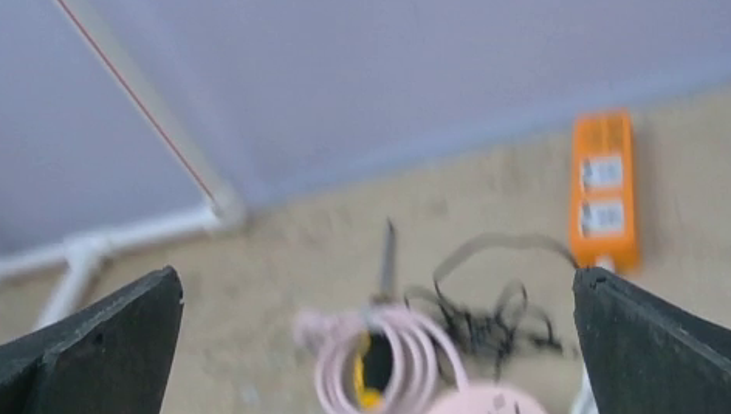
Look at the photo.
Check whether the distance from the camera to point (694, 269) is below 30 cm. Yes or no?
No.
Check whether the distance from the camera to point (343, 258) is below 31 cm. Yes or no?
No.
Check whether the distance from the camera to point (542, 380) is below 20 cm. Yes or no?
No.
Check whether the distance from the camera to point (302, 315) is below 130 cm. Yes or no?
Yes.
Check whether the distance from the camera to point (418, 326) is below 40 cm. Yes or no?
No.
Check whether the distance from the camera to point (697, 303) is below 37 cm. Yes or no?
No.
